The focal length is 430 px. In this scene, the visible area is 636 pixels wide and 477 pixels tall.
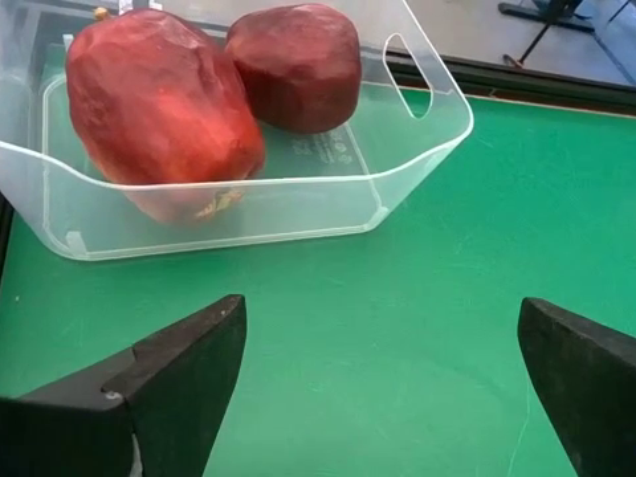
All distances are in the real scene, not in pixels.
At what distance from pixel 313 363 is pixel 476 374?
0.088 meters

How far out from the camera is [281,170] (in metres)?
0.255

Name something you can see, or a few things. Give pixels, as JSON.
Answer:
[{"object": "clear bin", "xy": [418, 146]}]

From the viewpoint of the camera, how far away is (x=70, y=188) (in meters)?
0.146

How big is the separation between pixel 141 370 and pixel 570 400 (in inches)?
3.10

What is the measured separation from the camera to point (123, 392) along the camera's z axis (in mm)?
64

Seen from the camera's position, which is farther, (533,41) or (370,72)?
(533,41)

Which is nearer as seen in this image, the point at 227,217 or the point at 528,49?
the point at 227,217

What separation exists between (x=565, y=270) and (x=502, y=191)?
6.8cm

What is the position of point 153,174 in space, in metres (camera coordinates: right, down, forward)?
(-0.064, -0.025, 0.169)

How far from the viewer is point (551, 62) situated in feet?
9.036

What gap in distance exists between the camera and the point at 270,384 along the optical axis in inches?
7.39

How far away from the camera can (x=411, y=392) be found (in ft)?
0.668

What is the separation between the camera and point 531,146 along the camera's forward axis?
34.4 centimetres

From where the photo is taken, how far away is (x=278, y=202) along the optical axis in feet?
0.623

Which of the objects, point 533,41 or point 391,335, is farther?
point 533,41

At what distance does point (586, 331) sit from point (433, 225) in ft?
0.623

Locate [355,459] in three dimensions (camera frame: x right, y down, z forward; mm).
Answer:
(16, 94, 181)
